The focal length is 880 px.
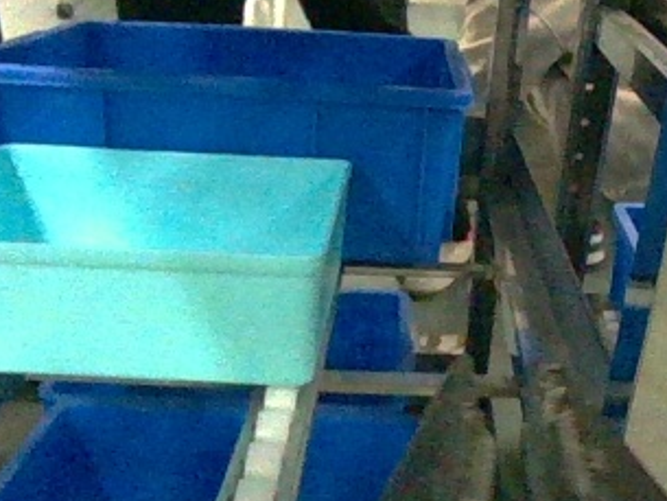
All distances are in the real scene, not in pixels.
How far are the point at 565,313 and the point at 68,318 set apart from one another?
0.357m

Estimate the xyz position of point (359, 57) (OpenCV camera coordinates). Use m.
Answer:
(0.033, -0.242, 1.094)

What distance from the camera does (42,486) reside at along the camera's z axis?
35.89 inches

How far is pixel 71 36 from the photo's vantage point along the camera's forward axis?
105.4 centimetres

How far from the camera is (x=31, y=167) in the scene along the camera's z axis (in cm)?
82.6

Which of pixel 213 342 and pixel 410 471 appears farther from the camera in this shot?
pixel 213 342

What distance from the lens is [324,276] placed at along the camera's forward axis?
23.90 inches

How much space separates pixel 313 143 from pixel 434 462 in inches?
29.41

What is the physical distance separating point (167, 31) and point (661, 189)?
0.867 metres

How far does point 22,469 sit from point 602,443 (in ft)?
2.806

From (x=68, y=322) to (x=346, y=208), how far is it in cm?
30.1

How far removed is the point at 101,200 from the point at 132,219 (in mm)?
33

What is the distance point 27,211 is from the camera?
83.7 centimetres

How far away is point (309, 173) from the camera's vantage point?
0.797 meters

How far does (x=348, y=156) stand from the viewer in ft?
2.685

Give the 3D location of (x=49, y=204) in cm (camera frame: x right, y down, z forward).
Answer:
(-25.8, -4.4, 83.6)

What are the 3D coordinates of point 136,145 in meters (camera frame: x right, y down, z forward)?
(-0.181, -0.099, 0.838)

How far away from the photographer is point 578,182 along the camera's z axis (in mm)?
1070

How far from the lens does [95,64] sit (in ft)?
3.662
